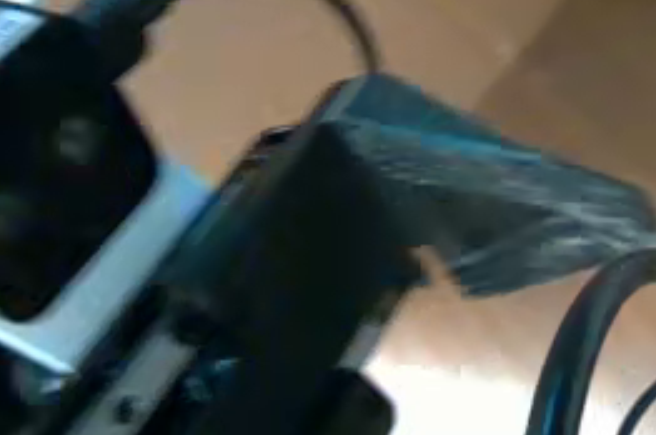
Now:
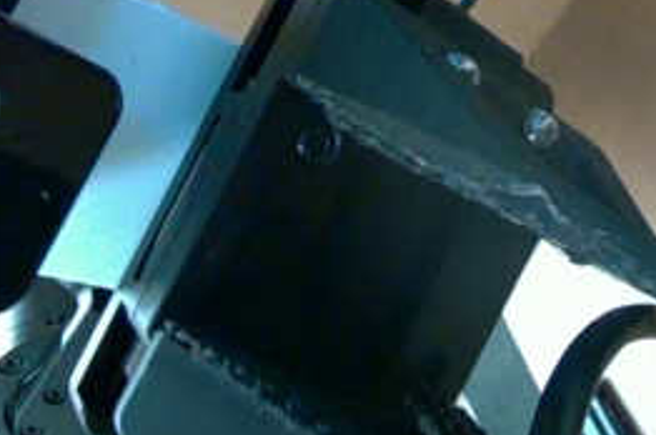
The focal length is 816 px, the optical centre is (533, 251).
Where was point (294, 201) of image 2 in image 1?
moved
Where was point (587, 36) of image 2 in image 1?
hidden
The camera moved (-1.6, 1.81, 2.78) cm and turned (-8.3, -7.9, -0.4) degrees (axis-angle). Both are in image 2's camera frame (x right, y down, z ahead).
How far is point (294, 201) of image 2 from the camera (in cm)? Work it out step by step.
Match in image 1: it moved, so can't triangulate
Estimated depth: about 14.4 cm
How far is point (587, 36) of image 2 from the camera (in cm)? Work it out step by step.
Match in image 1: hidden, so can't triangulate
Estimated depth: about 83.4 cm
